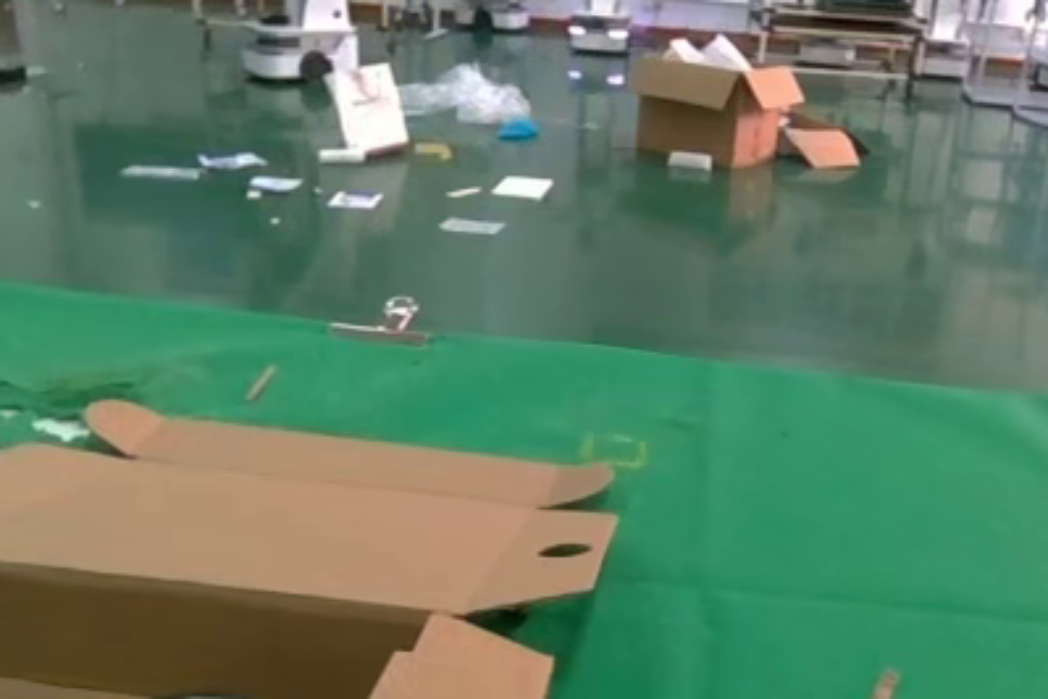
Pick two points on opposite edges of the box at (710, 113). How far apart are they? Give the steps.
True size ≈ 57.4 cm
Edges: (642, 107), (778, 120)
Size in the image = √((778 - 642)² + (120 - 107)²) = 137 px
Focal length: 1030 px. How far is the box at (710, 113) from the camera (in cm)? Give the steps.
Depth = focal length · true size / size in the image = 1030 · 57.4 / 137 = 431.5 cm
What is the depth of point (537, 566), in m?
0.45
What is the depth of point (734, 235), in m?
3.59
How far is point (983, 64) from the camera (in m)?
5.62
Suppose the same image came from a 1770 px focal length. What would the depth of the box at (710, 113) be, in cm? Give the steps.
Depth = focal length · true size / size in the image = 1770 · 57.4 / 137 = 741.6 cm
